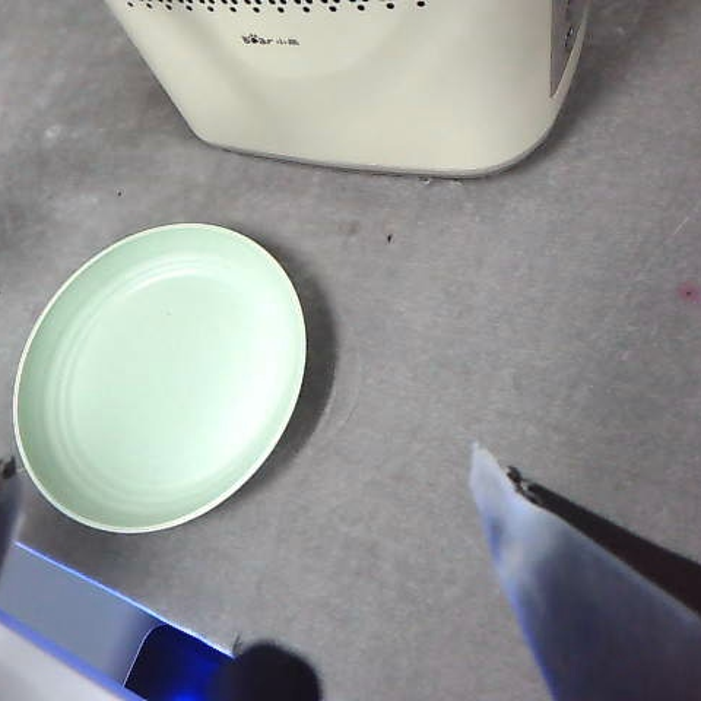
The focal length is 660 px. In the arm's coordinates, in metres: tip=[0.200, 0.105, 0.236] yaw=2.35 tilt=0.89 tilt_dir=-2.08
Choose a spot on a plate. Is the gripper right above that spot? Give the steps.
Plate: at (159, 376)
Where the gripper would land: (401, 601)
Error right in the image ≈ -0.137 m
Error up in the image ≈ 0.136 m
Image right, in the arm's axes = (cos(yaw), sin(yaw)) = (cos(2.35), sin(2.35)) = (-0.703, 0.711)
Image up, in the arm's axes = (-sin(yaw), cos(yaw)) = (-0.711, -0.703)
Move = error right · image right + error up · image up = -0.137 · (-0.703, 0.711) + 0.136 · (-0.711, -0.703) = (0.000, -0.193) m
New position = tip + move = (0.200, 0.105) + (0.000, -0.193) = (0.200, -0.088) m
Distance to move = √(0.000² + (-0.193)²) = 0.193 m
Lined up (within 0.02 m)? 0.193 ≥ 0.02, so no
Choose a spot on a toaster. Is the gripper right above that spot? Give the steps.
Toaster: at (449, 88)
Where the gripper would land: (401, 601)
Error right in the image ≈ 0.058 m
Error up in the image ≈ 0.221 m
Image right, in the arm's axes = (cos(yaw), sin(yaw)) = (cos(2.35), sin(2.35)) = (-0.703, 0.711)
Image up, in the arm's axes = (-sin(yaw), cos(yaw)) = (-0.711, -0.703)
Move = error right · image right + error up · image up = 0.058 · (-0.703, 0.711) + 0.221 · (-0.711, -0.703) = (-0.198, -0.114) m
New position = tip + move = (0.200, 0.105) + (-0.198, -0.114) = (0.002, -0.009) m
Distance to move = √((-0.198)² + (-0.114)²) = 0.228 m
Lined up (within 0.02 m)? 0.228 ≥ 0.02, so no
